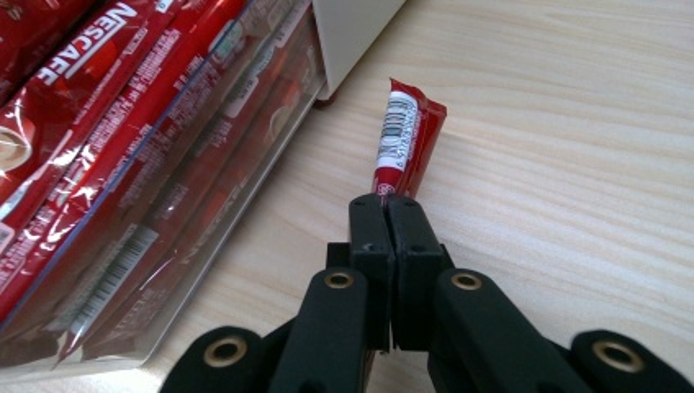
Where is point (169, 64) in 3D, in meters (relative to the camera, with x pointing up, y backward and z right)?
(0.036, -0.097, -0.049)

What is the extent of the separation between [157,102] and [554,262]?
5.68 inches

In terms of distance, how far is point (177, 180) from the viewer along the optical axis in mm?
108

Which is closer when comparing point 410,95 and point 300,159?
point 410,95

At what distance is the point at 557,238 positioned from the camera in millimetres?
139

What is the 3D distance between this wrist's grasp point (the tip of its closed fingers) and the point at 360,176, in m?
0.052

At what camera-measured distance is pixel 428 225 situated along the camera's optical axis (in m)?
0.087

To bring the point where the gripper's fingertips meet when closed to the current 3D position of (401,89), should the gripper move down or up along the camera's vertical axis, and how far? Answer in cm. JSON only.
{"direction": "up", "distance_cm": 4.6}

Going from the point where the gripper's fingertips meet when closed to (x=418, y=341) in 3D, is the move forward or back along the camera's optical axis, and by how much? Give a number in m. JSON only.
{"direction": "back", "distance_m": 0.035}

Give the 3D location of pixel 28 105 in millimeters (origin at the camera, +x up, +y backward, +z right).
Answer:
(28, -111, -99)

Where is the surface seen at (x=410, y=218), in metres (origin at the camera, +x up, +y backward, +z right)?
(-0.006, -0.090, 0.016)

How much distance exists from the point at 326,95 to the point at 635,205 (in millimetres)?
137

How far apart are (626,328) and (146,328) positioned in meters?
0.165

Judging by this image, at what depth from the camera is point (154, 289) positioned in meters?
0.117

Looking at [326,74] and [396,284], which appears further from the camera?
[326,74]

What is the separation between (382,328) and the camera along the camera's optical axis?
3.05 inches

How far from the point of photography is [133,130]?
0.092 metres

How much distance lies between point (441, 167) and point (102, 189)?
126 mm

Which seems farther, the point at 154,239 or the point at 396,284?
the point at 154,239

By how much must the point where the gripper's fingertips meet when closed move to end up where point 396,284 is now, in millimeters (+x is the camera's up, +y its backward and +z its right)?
(-13, 34, 2)

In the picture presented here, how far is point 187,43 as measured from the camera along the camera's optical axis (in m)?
0.099

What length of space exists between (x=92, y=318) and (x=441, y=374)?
9.6cm

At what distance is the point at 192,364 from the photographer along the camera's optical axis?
5.2 cm

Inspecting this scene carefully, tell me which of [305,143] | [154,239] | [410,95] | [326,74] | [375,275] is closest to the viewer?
[375,275]

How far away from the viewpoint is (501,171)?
156 mm

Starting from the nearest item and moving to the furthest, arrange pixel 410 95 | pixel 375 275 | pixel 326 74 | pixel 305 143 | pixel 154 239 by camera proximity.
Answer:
pixel 375 275
pixel 154 239
pixel 410 95
pixel 326 74
pixel 305 143
